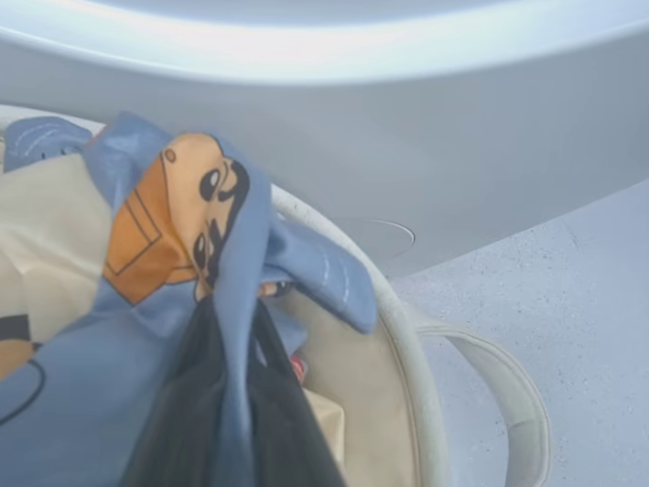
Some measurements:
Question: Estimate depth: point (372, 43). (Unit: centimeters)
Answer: 17.3 centimeters

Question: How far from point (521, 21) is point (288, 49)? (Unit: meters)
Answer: 0.082 meters

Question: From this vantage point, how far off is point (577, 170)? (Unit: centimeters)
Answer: 24.9 centimeters

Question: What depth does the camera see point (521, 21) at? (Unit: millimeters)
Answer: 173 millimeters

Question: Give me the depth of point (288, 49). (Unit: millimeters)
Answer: 169 millimeters

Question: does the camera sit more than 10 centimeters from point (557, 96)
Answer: yes

